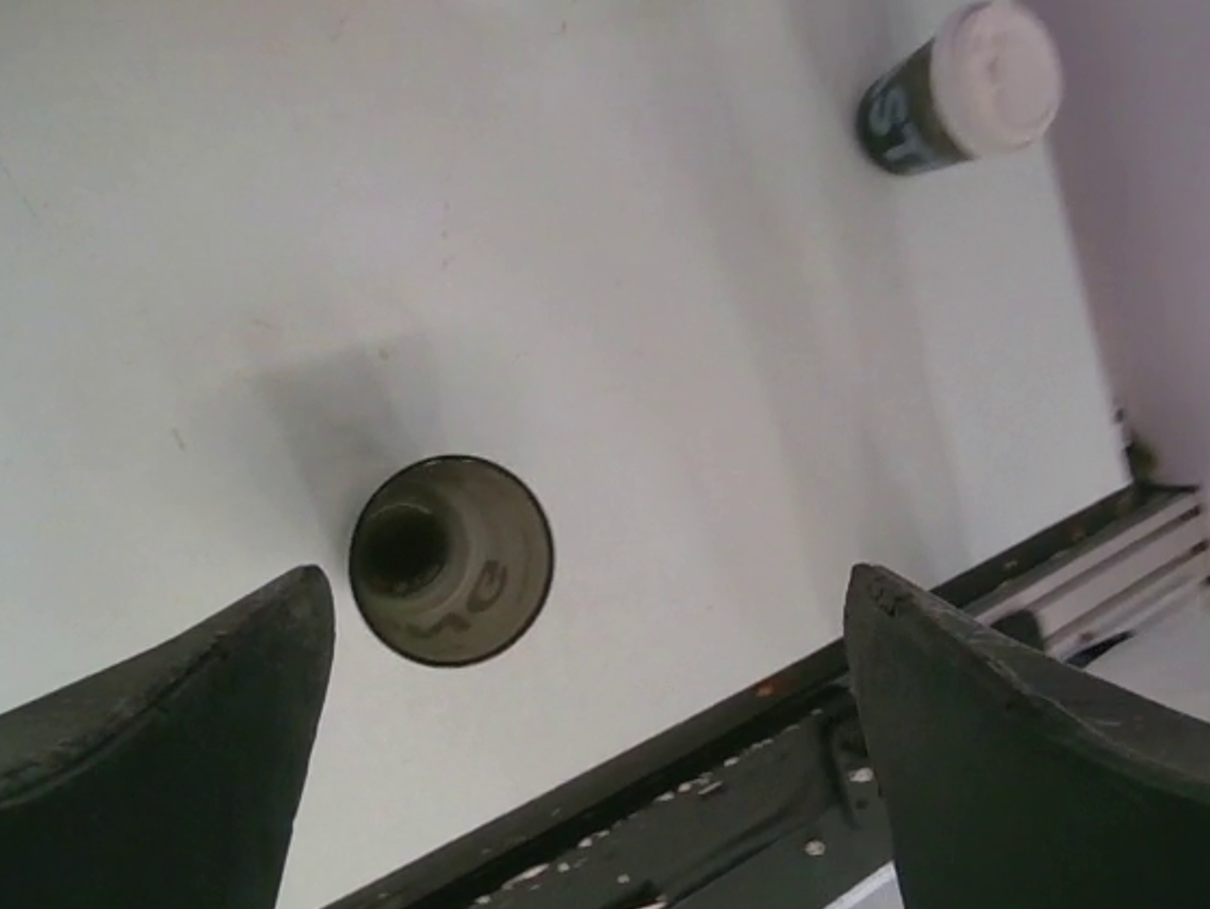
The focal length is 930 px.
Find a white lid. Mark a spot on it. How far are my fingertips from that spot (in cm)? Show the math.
Where the fingertips would meet: at (587, 586), depth ≈ 14.9 cm
White lid: at (996, 79), depth ≈ 52.0 cm
Ahead = object depth - fingertip depth = 52.0 - 14.9 = 37.1 cm
Right of the fingertips ≈ 22.6 cm
Down from the fingertips ≈ -24.0 cm
Total distance = √(ahead² + right² + down²) = √(37.1² + 22.6² + (-24.0)²) = 49.6 cm
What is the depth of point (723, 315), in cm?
55.9
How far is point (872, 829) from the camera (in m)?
0.594
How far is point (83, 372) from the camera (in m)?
0.414
